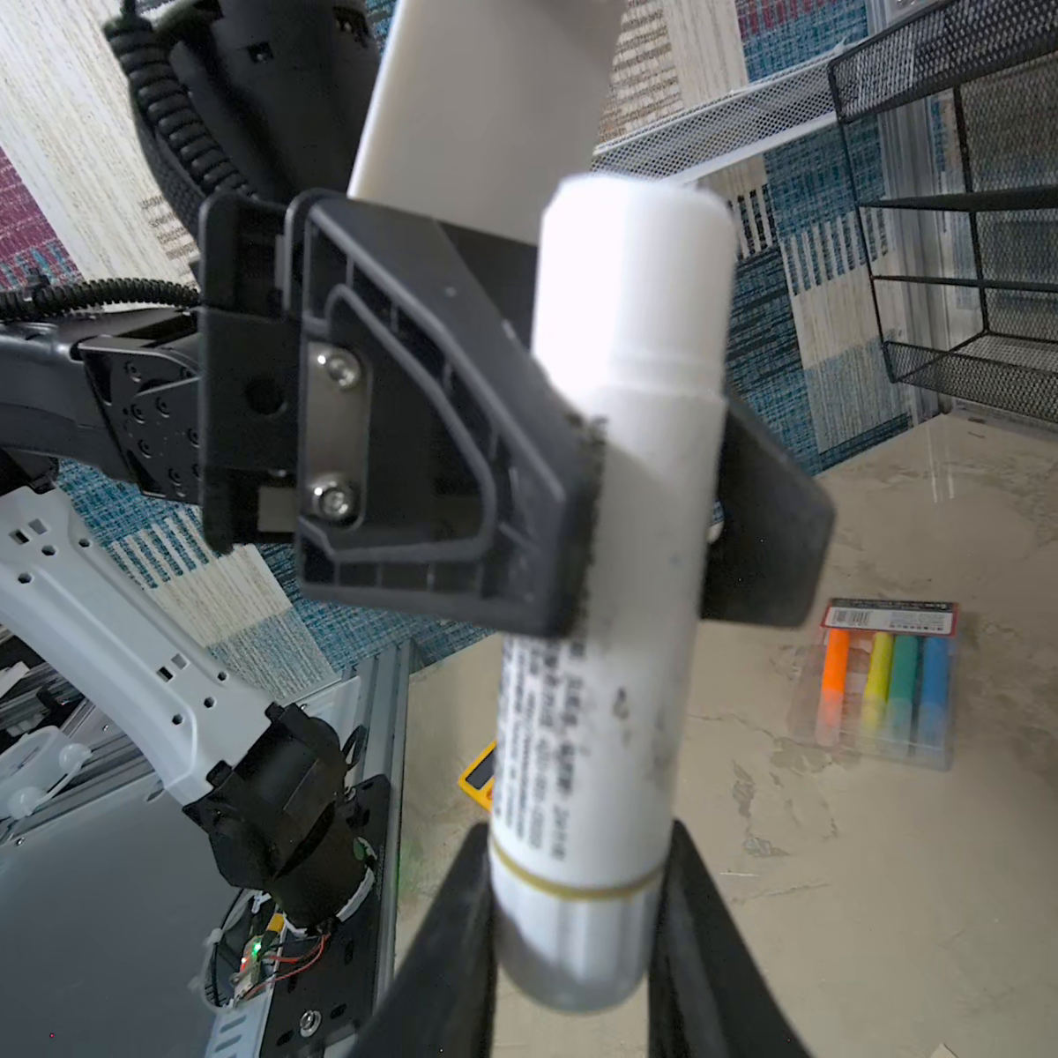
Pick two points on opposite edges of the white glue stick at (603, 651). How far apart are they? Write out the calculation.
Actual size ≈ 8.9 cm
Opposite edges: (572, 1009), (645, 181)
Size in the image = √((645 − 572)² + (1009 − 181)²) = 831 px
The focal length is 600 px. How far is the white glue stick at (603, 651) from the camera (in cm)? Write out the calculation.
Depth = focal length × actual size ÷ size in the image = 600 × 8.9 ÷ 831 = 6.4 cm
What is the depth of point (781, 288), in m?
0.703
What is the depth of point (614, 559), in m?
0.065
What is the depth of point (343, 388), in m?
0.102
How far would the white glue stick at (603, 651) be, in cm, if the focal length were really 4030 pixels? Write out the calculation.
Depth = focal length × actual size ÷ size in the image = 4030 × 8.9 ÷ 831 = 43.2 cm
